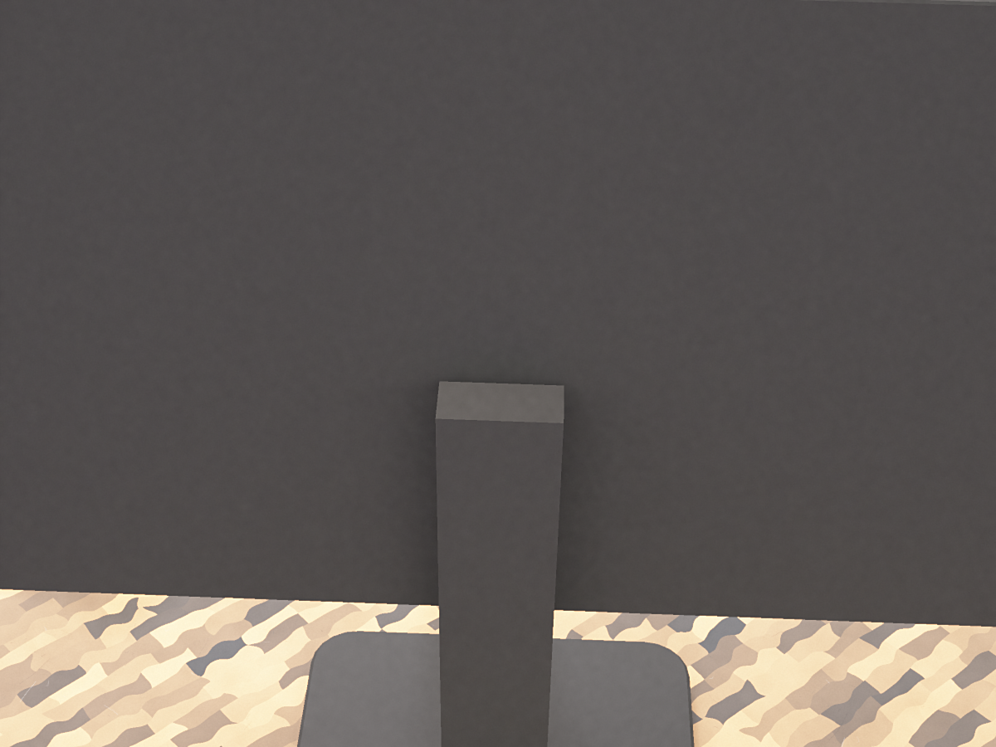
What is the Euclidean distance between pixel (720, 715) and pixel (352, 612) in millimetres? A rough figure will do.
228 millimetres.
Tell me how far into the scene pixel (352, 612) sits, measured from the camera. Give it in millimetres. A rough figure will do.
971 millimetres.
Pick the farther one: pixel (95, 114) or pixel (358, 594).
Pixel (358, 594).
